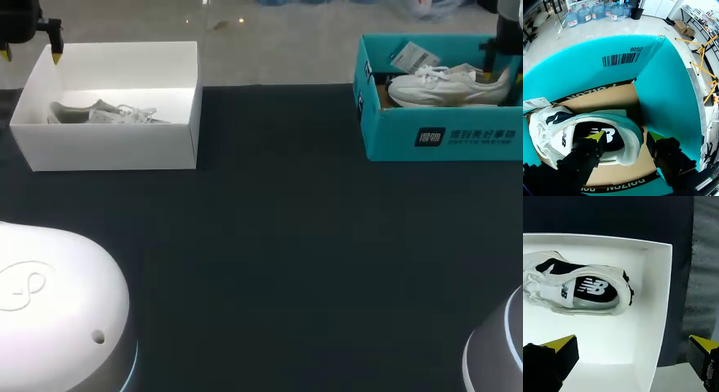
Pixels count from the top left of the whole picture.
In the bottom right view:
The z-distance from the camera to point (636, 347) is 36.6 centimetres.
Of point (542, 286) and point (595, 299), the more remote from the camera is point (595, 299).
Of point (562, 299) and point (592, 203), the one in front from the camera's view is point (562, 299).
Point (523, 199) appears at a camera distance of 27.1 centimetres.
